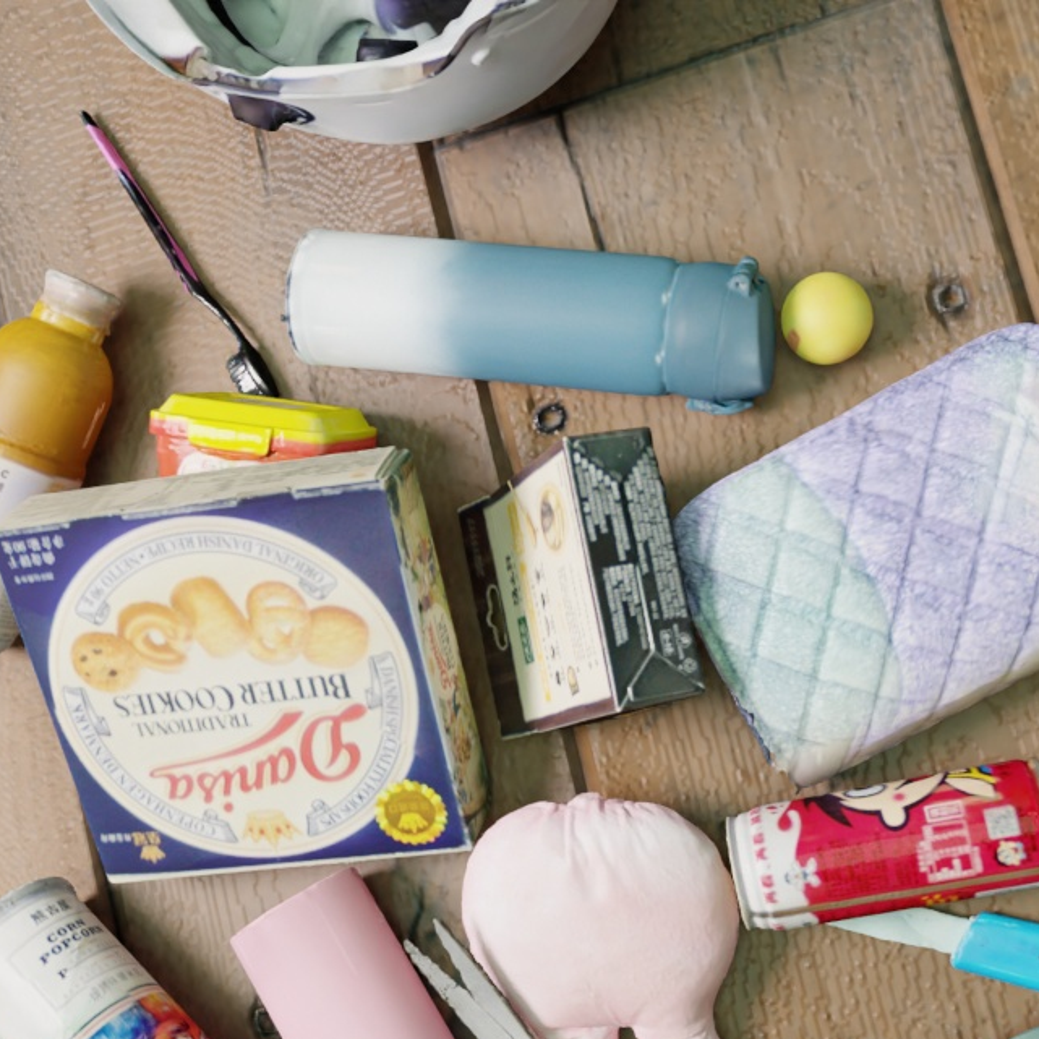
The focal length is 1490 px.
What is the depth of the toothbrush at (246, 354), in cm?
74.4
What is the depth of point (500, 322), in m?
0.64
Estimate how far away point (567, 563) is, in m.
0.62
